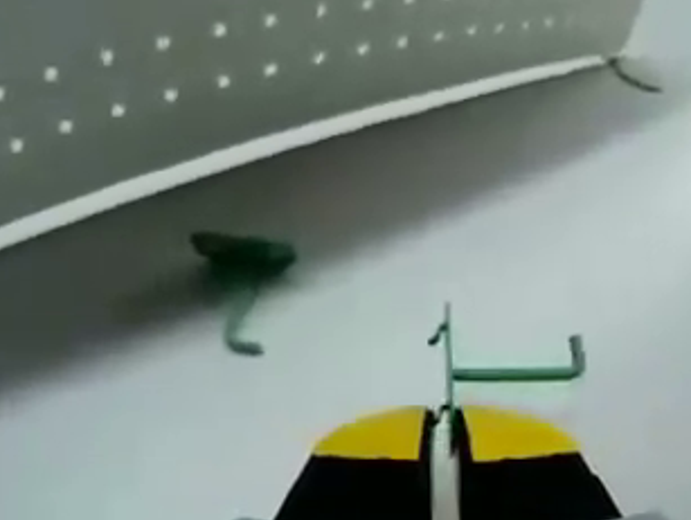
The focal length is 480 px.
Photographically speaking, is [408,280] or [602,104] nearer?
[408,280]

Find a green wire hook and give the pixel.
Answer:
(512, 374)

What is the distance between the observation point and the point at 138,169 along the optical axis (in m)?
0.217

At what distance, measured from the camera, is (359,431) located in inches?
3.89

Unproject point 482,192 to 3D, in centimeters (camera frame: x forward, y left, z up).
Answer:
(23.9, -7.1, 3.4)

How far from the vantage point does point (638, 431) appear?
0.154 metres

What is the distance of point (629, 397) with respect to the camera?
0.164m

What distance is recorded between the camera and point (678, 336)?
0.180m

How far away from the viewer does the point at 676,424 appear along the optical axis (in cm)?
15.3

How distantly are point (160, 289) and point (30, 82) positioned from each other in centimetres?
10.3

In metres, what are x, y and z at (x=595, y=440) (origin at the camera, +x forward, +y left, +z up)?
(0.154, -0.089, -0.072)

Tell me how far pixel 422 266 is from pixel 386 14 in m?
0.129

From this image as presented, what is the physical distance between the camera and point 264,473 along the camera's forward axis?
0.149m

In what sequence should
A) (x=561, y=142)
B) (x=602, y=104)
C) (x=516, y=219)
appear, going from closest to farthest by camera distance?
(x=516, y=219)
(x=561, y=142)
(x=602, y=104)

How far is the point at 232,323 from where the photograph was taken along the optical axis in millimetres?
186

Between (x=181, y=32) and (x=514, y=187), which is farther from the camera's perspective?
(x=514, y=187)

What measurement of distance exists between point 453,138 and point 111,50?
0.192 meters

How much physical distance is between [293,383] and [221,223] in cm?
8.6
